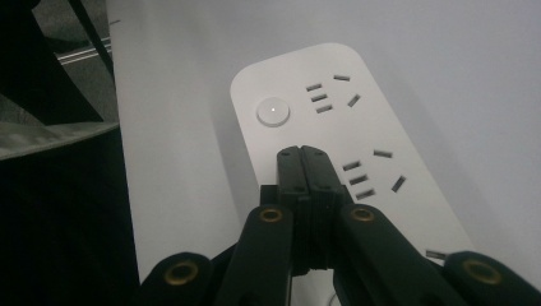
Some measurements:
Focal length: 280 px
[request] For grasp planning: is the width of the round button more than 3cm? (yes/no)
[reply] No
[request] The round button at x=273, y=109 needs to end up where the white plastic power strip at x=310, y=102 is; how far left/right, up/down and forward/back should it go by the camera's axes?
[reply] Right 1.7cm, up 0.3cm, forward 0.2cm
